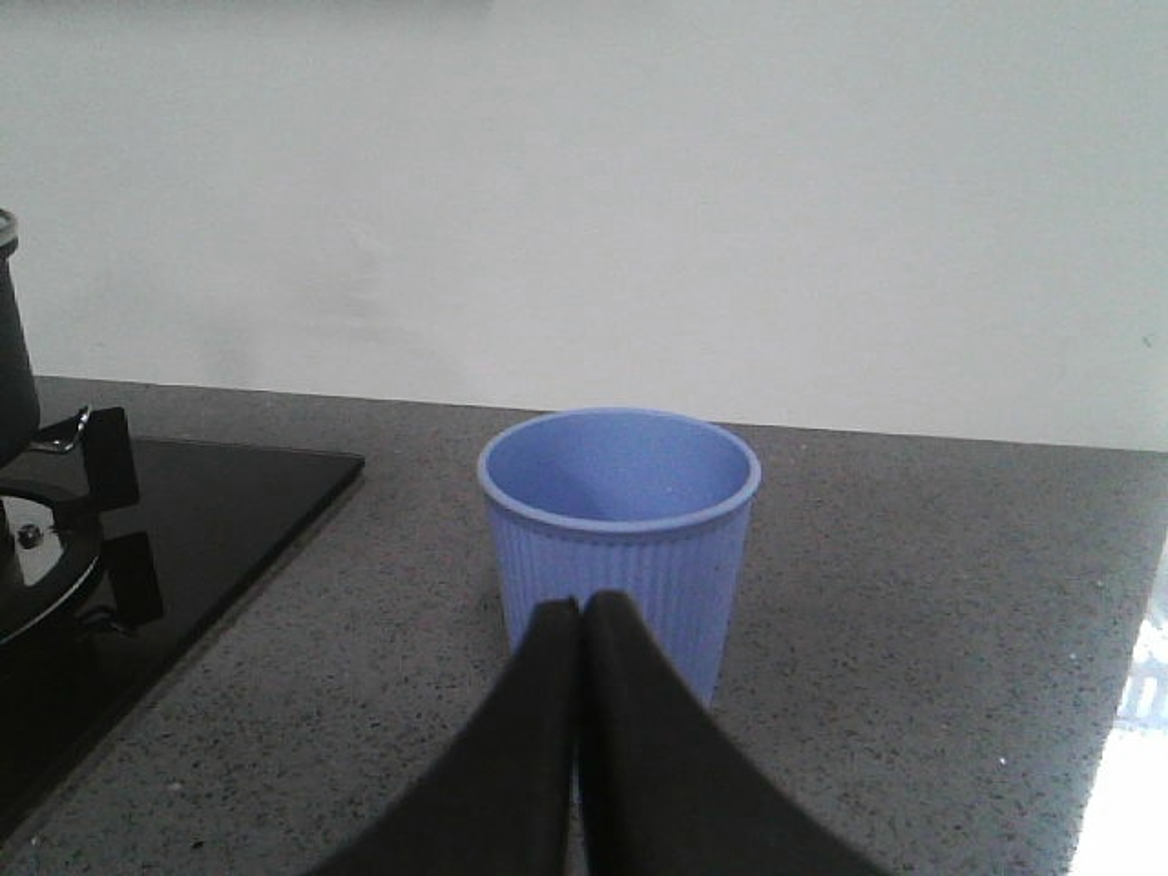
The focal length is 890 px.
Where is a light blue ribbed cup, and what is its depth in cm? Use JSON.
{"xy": [626, 500], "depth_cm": 29.9}
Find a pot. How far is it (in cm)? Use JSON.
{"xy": [19, 393], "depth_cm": 35.5}
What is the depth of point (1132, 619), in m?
0.369
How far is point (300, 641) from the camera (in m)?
0.359
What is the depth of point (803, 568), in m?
0.408
